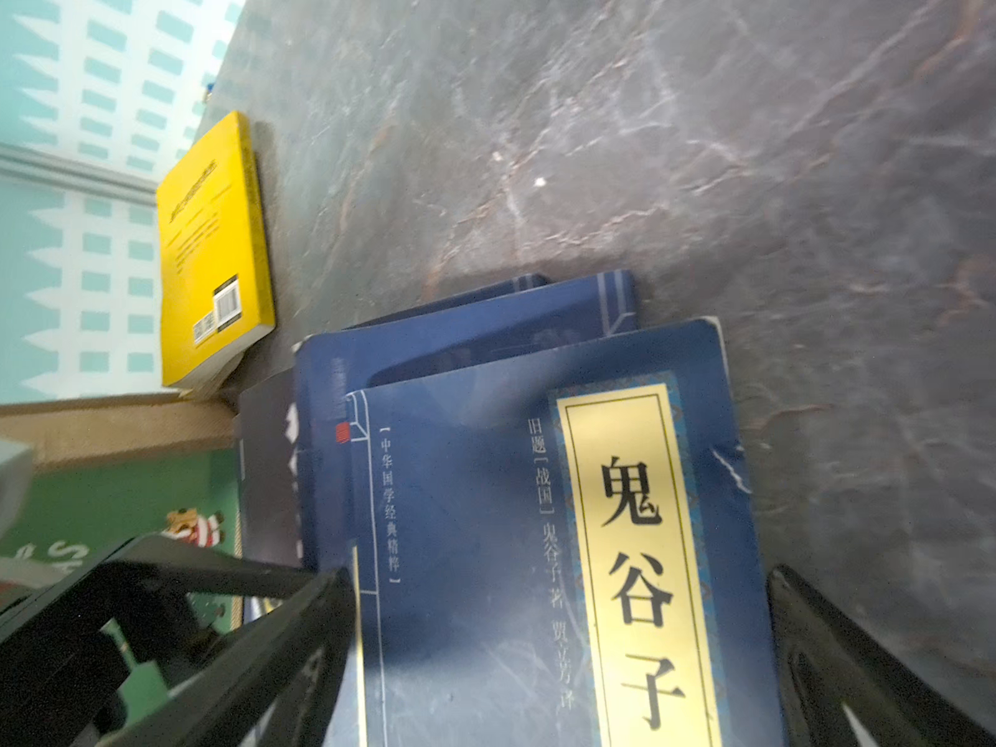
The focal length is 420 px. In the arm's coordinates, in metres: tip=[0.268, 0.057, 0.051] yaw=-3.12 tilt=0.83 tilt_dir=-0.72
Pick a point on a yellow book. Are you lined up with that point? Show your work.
Yellow book: at (219, 315)
Spot straight below the gripper: (654, 544)
Gap right in the image ≈ -0.392 m
Gap up in the image ≈ 0.100 m
Image right, in the arm's axes = (cos(yaw), sin(yaw)) = (cos(-3.12), sin(-3.12)) = (-1.000, -0.022)
Image up, in the arm's axes = (-sin(yaw), cos(yaw)) = (0.022, -1.000)
Move = gap right × image right + gap up × image up = -0.392 × (-1.000, -0.022) + 0.100 × (0.022, -1.000) = (0.394, -0.091) m
New position = tip + move = (0.268, 0.057) + (0.394, -0.091) = (0.662, -0.034) m
Length of the move = √(0.394² + (-0.091)²) = 0.404 m
Lined up (within 0.02 m)? 0.404 ≥ 0.02, so no
